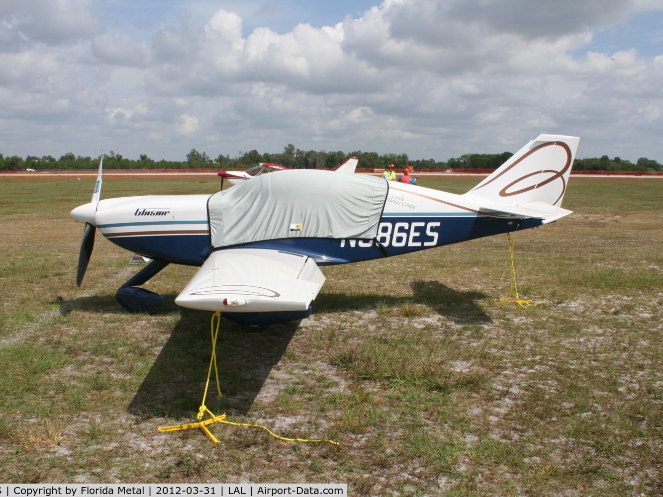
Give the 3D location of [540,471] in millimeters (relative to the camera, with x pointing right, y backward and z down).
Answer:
(1402, -3307, 1500)

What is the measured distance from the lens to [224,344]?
582 cm

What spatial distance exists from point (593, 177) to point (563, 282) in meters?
62.0

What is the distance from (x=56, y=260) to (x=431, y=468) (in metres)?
9.40

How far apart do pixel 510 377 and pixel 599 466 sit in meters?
1.44

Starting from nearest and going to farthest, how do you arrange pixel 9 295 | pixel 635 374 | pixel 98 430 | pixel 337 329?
pixel 98 430
pixel 635 374
pixel 337 329
pixel 9 295

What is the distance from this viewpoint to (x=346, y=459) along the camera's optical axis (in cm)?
349

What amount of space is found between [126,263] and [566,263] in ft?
29.5

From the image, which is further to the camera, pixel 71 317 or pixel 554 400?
pixel 71 317

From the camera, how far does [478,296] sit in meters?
7.66

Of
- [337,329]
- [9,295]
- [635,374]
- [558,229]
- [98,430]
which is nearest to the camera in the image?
[98,430]

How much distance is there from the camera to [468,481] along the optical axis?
10.6 ft

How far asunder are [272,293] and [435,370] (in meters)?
1.82

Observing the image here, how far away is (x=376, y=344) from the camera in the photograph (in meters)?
5.64

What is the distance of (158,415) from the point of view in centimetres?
414

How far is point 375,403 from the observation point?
14.1ft

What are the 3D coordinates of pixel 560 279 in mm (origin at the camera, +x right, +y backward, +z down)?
(3977, -8548, 540)

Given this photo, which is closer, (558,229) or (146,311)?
(146,311)

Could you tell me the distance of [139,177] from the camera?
204ft

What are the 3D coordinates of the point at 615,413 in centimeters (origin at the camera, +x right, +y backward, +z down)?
(235, -407, 136)

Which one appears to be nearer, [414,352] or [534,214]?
[414,352]

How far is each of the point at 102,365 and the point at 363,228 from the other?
3485 mm

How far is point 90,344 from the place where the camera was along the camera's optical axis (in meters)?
5.68
